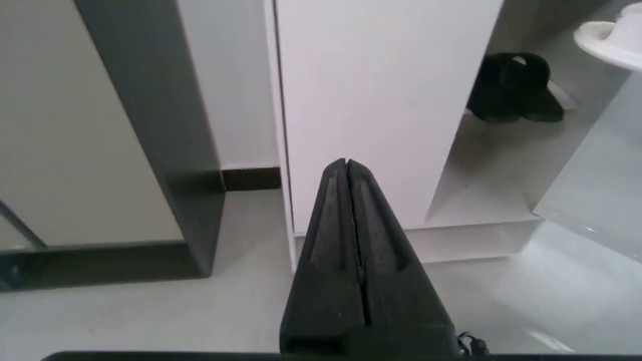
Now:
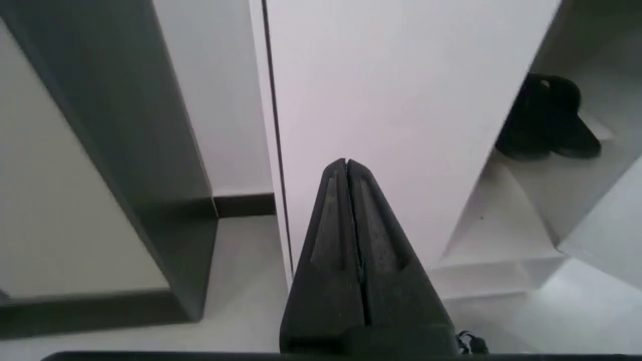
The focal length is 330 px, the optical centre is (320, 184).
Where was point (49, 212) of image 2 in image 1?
[87, 162]
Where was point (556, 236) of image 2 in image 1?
[531, 200]
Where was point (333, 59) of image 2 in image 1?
[326, 26]
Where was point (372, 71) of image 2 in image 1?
[359, 37]
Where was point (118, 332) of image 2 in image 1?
[137, 287]
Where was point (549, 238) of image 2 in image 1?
[524, 202]
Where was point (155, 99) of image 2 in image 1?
[174, 73]
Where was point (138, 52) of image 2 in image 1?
[161, 30]
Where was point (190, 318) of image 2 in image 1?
[201, 273]
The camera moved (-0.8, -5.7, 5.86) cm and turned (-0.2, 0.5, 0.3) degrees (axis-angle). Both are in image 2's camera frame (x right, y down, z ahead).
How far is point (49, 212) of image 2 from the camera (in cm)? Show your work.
Match in image 1: (87, 162)
Lens distortion: small
Corrected for the turn = (87, 162) rotated by (0.2, -0.5, -0.3) degrees = (82, 162)
Disparity in y = 162 − 212 = -50 px
Pixels from centre = 162 − 184 = -22 px
Depth = (focal length × move down − pixels from centre × move ahead) ÷ disparity = (330 × (-5.7) − (-22) × 5.86) ÷ (-50) = (-1881 − (-128.92)) ÷ (-50) = -1752.08 ÷ (-50) = 35.0 cm
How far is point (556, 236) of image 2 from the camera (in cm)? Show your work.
Match in image 1: (531, 200)
Lens distortion: small
Corrected for the turn = (531, 200) rotated by (0.2, -0.5, -0.3) degrees = (527, 198)
Disparity in y = 198 − 236 = -38 px
Pixels from centre = 198 − 184 = 14 px
Depth = (focal length × move down − pixels from centre × move ahead) ÷ disparity = (330 × (-5.7) − 14 × 5.86) ÷ (-38) = (-1881 − 82.04) ÷ (-38) = -1963.04 ÷ (-38) = 51.7 cm
